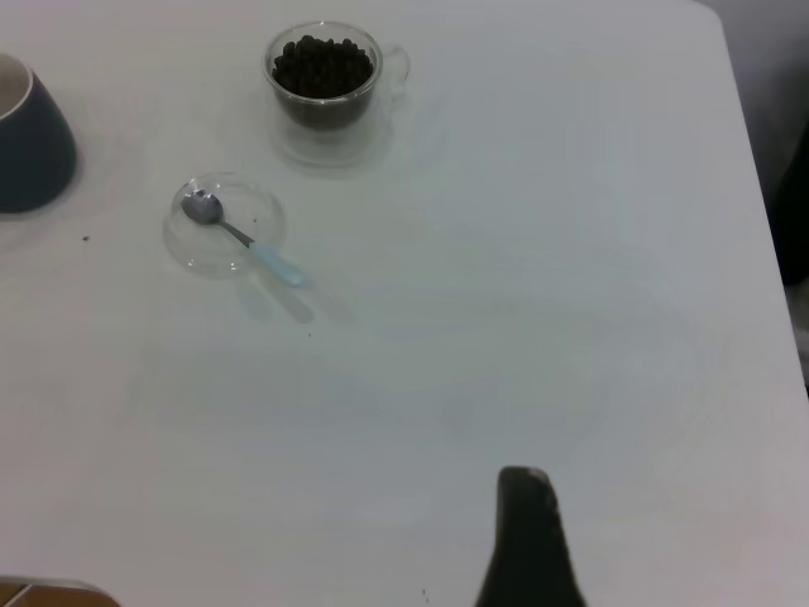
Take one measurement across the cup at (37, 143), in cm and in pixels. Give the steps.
Real size: about 9.3 cm
Opposite edges: (37, 79), (37, 206)
Size in pixels = 206 - 79 = 127 px
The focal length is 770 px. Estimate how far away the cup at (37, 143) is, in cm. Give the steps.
Distance from the camera = focal length * real size / size in pixels = 770 * 9.3 / 127 = 56.4 cm
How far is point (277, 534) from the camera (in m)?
0.459
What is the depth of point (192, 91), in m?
0.647
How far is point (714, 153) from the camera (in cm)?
62.7
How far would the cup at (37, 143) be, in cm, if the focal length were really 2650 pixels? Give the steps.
Distance from the camera = focal length * real size / size in pixels = 2650 * 9.3 / 127 = 194.1 cm
